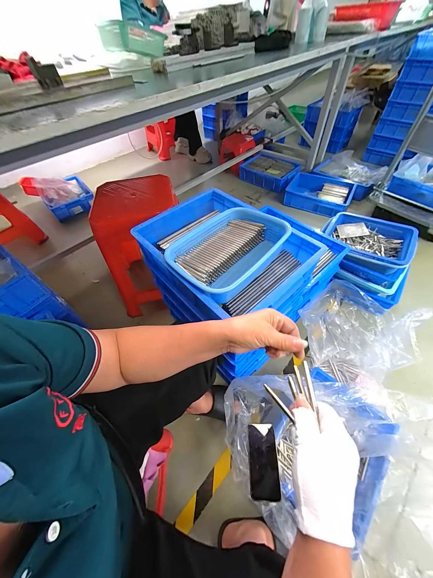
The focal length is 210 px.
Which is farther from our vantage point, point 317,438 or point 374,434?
point 374,434

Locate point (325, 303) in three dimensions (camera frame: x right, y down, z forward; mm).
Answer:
(464, 65, 873)

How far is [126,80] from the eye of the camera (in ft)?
1.867

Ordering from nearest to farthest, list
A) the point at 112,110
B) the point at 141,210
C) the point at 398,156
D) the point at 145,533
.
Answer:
the point at 145,533, the point at 112,110, the point at 141,210, the point at 398,156

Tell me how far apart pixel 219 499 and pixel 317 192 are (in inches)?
66.98

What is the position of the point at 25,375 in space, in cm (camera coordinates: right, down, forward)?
(-17.4, 7.9, 19.1)

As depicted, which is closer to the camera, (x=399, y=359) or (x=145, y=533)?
(x=145, y=533)

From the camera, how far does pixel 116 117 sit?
45.1 centimetres

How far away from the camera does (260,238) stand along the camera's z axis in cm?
57.3

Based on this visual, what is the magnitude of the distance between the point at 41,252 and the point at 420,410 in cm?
189.5

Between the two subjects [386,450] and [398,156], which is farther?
[398,156]

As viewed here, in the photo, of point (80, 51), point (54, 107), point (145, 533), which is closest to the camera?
point (145, 533)

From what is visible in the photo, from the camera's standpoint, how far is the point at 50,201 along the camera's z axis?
1.336 metres

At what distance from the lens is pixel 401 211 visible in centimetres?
115.3

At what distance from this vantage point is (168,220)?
0.605 metres

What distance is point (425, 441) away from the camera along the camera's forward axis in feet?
1.501

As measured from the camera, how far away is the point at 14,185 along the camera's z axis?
1491 millimetres

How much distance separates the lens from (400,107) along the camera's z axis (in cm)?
148.4

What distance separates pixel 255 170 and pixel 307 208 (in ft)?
1.835

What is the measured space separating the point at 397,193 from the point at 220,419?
1486mm

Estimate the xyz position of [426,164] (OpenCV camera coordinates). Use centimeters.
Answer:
(109.6, -64.5, 107.0)

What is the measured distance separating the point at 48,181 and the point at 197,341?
1.692m

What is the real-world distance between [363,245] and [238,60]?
93.2 centimetres
